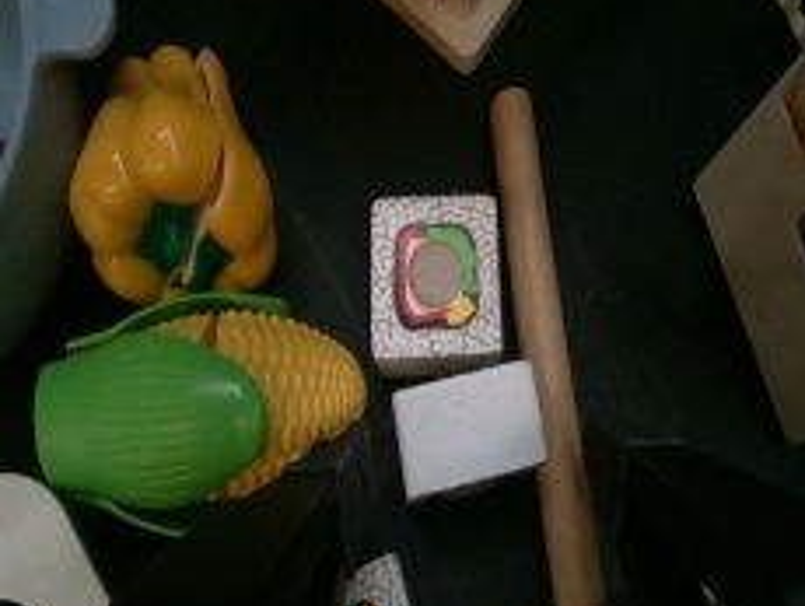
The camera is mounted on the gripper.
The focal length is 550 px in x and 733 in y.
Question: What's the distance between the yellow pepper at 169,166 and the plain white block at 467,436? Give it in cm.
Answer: 9.1 cm.

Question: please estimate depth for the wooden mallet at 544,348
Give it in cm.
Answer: 16.7 cm.

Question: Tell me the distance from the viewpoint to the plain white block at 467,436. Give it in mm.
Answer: 140 mm.

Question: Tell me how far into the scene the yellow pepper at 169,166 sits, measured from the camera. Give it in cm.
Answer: 13.8 cm.

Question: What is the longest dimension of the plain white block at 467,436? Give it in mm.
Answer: 36 mm.

